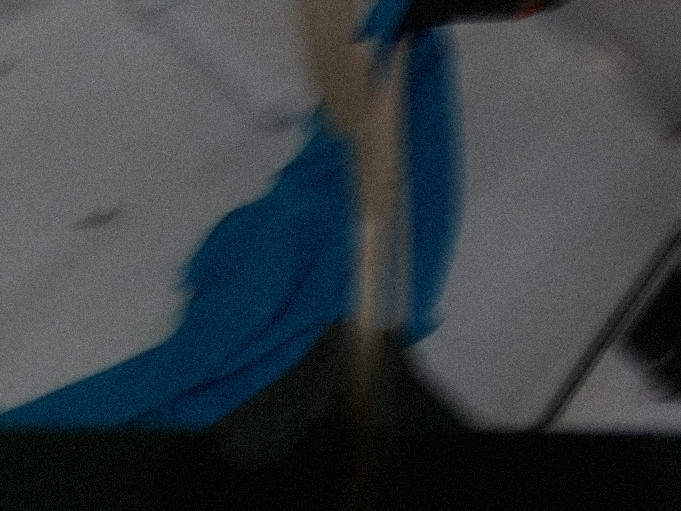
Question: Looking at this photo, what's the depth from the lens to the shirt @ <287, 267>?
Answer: 42.0 cm

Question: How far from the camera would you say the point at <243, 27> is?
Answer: 61.4 cm

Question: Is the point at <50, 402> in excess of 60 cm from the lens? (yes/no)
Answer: no

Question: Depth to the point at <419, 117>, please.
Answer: 42.0 cm

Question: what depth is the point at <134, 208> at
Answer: 50.9 cm

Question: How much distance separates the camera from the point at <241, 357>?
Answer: 43.1 cm

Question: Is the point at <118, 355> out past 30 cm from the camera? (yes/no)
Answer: yes

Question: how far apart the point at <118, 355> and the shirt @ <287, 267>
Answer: 15.4 cm

